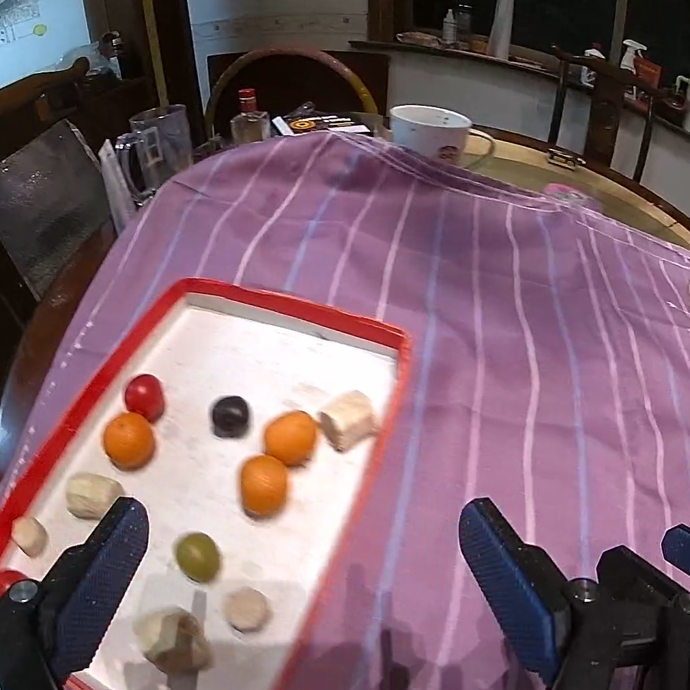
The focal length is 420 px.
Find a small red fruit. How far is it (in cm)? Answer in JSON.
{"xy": [145, 396], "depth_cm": 27.3}
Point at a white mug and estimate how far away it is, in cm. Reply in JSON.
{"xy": [429, 129], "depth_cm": 40.2}
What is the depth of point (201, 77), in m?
1.516
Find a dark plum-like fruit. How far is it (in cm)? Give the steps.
Pixel: (228, 417)
Edges: (230, 396), (230, 438)
Size in the image = 438 - 396 = 42 px
Actual size: about 2.8 cm
Distance = focal length * actual size / size in the image = 420 * 2.8 / 42 = 28.0 cm
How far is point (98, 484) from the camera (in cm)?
23.2
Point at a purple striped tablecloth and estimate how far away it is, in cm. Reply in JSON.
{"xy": [544, 336], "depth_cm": 31.9}
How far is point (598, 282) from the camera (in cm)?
36.1
